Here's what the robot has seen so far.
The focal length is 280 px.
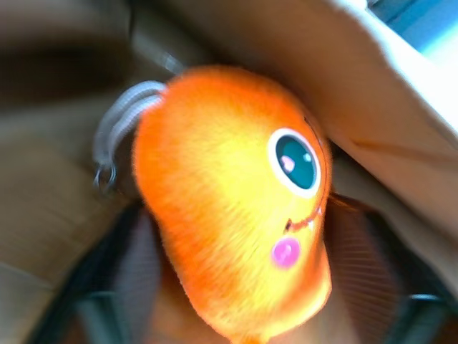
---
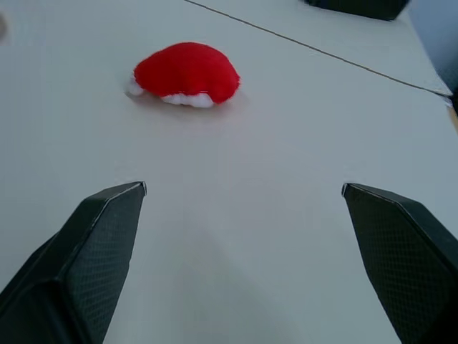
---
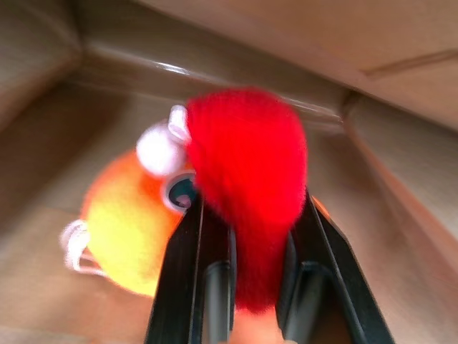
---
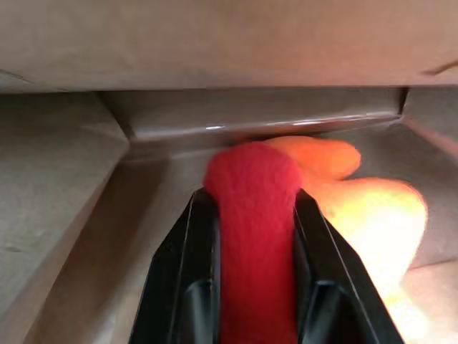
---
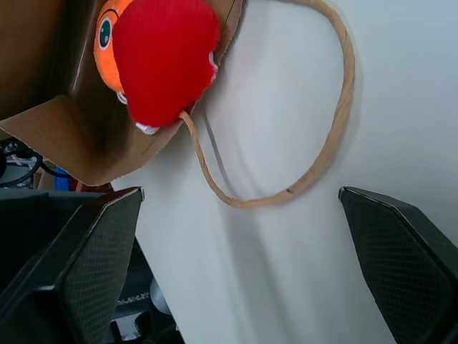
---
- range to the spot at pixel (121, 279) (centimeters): 7.9
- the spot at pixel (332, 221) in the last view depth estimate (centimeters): 10.9
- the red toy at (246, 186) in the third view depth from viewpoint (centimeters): 6.6
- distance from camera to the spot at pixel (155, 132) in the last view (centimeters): 16.7
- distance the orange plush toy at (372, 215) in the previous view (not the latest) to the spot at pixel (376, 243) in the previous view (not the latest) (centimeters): 1.2
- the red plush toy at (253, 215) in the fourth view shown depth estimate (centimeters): 7.1
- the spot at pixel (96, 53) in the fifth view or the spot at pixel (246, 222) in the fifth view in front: spot at pixel (246, 222) in the fifth view
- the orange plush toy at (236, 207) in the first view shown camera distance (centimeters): 7.3
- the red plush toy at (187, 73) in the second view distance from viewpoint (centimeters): 20.5
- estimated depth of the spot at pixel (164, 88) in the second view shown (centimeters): 21.0
